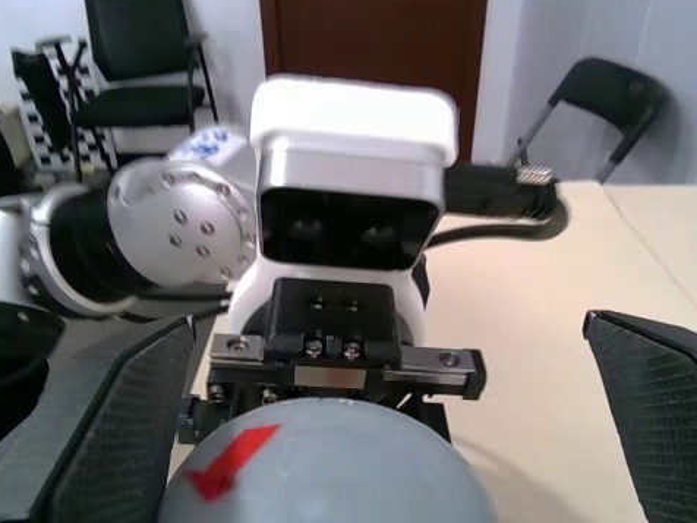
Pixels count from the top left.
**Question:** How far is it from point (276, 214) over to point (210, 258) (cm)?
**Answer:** 11.9 centimetres

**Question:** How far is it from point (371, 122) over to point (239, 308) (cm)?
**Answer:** 7.8 centimetres

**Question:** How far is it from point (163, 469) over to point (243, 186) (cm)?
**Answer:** 16.3 centimetres

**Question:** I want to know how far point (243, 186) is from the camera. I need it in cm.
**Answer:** 23.5 centimetres

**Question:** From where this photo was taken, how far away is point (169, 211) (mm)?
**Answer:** 236 millimetres

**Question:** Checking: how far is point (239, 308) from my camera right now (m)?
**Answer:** 0.177 metres

